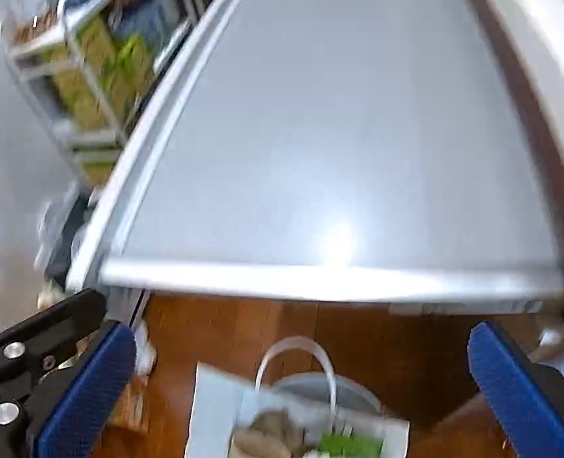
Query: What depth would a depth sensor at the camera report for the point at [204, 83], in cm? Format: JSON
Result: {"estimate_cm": 44.9}
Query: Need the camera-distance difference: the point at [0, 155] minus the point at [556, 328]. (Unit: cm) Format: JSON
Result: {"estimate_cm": 40.1}
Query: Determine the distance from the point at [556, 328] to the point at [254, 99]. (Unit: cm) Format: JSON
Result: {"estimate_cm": 35.7}
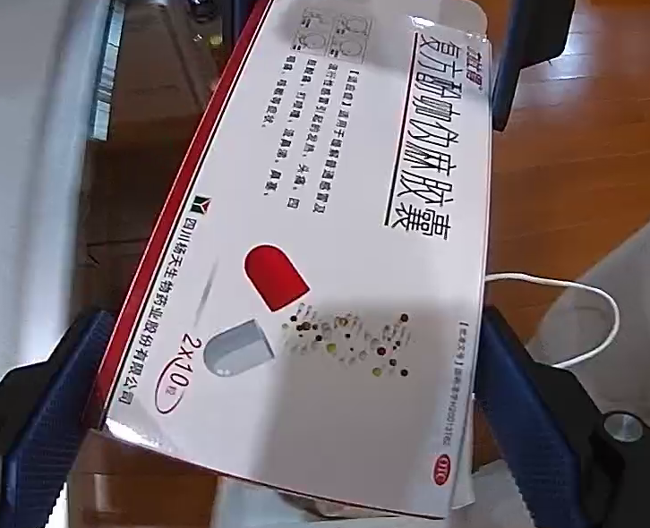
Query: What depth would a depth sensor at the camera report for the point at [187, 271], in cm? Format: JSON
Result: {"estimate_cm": 10.5}
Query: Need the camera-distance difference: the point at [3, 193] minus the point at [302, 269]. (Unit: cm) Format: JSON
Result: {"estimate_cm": 10.8}
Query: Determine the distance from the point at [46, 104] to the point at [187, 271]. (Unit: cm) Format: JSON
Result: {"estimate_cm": 18.4}
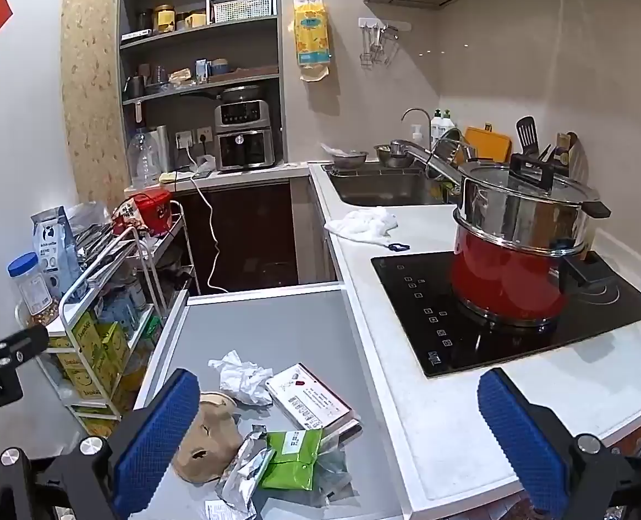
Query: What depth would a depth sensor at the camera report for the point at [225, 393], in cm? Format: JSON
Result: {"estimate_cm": 46.5}
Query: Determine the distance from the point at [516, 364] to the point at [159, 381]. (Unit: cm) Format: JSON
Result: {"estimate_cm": 55.2}
